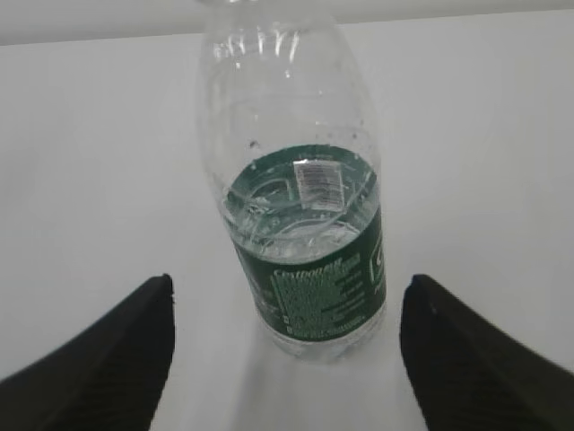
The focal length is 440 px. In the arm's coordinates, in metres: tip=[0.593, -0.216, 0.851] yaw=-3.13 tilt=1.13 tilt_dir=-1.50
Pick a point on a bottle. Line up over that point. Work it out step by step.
Bottle: at (305, 241)
Going straight down, the gripper lands at: (310, 396)
Offset right in the image: about 0.006 m
Offset up in the image: about 0.023 m
Image right, in the arm's axes = (cos(yaw), sin(yaw)) = (cos(-3.13), sin(-3.13)) = (-1.000, -0.012)
Image up, in the arm's axes = (-sin(yaw), cos(yaw)) = (0.012, -1.000)
Move = offset right * image right + offset up * image up = 0.006 * (-1.000, -0.012) + 0.023 * (0.012, -1.000) = (-0.006, -0.023) m
Target = tip + move = (0.593, -0.216) + (-0.006, -0.023) = (0.587, -0.239) m
Length of the move = sqrt((-0.006)^2 + (-0.023)^2) = 0.024 m
Lined up before moving (within 0.02 m)? 0.024 >= 0.02, so no
